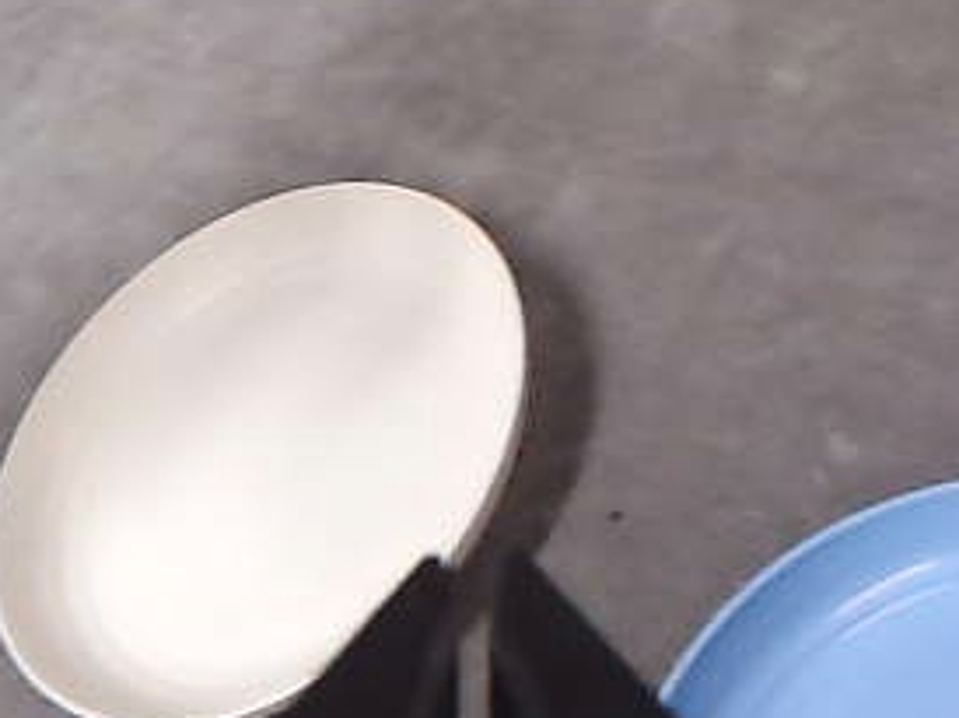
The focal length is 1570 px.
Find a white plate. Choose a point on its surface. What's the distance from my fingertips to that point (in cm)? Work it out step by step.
Where the fingertips would meet: pixel (477, 605), depth ~ 12.3 cm
White plate: pixel (278, 422), depth ~ 53.6 cm
Forward = object depth - fingertip depth = 53.6 - 12.3 = 41.3 cm
Right of the fingertips ~ -6.5 cm
Down from the fingertips ~ 3.7 cm
Distance = sqrt(forward**2 + right**2 + down**2) = sqrt(41.3**2 + (-6.5)**2 + 3.7**2) = 42.0 cm
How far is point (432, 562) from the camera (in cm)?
12.9
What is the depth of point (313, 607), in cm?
47.8
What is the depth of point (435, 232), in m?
0.544
